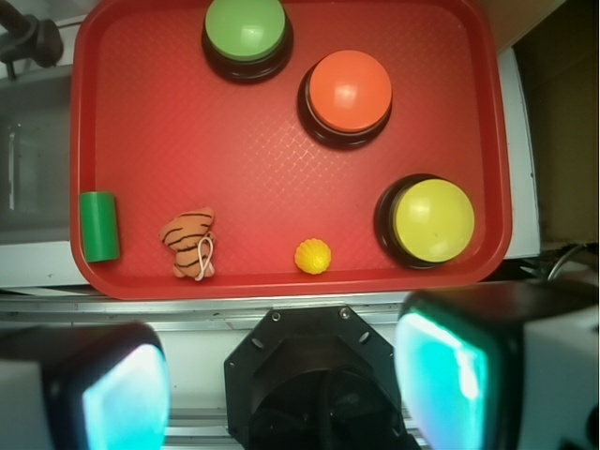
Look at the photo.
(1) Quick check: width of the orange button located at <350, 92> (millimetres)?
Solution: 73 millimetres
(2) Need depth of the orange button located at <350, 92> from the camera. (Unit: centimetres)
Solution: 26.3 centimetres
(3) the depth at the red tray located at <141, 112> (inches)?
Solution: 11.6 inches
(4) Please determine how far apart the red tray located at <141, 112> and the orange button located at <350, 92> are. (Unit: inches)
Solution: 7.9 inches
